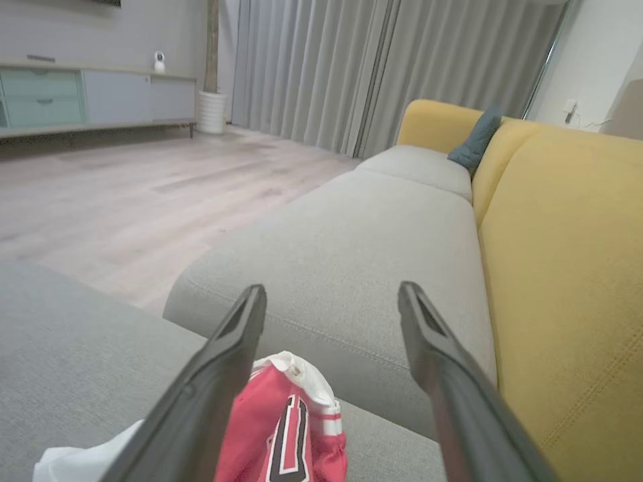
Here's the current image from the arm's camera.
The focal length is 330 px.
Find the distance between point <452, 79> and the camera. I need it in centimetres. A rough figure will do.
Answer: approximately 314 cm
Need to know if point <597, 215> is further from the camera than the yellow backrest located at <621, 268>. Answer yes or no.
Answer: yes
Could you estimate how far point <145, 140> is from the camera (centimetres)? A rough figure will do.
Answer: approximately 273 cm
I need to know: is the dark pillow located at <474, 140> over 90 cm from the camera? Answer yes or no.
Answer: yes
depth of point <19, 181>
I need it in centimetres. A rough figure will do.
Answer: approximately 161 cm
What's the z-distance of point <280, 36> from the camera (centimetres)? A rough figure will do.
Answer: approximately 357 cm
